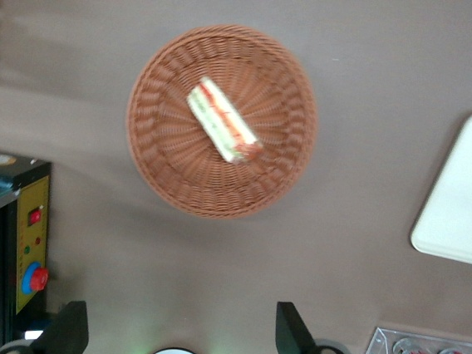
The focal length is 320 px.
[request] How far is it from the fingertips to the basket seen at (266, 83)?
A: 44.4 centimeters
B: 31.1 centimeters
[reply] A
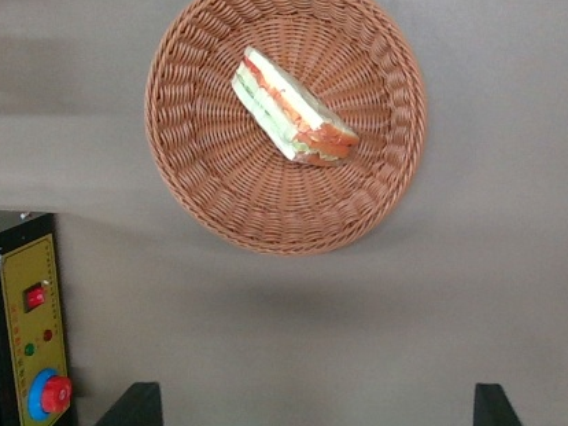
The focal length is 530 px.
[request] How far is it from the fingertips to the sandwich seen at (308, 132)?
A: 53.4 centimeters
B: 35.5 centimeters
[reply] B
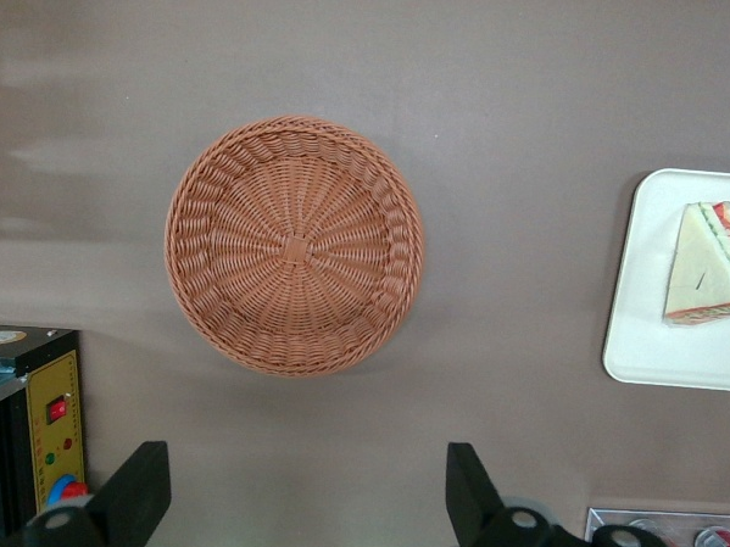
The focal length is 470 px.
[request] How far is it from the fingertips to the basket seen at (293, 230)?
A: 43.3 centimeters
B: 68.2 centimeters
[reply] A
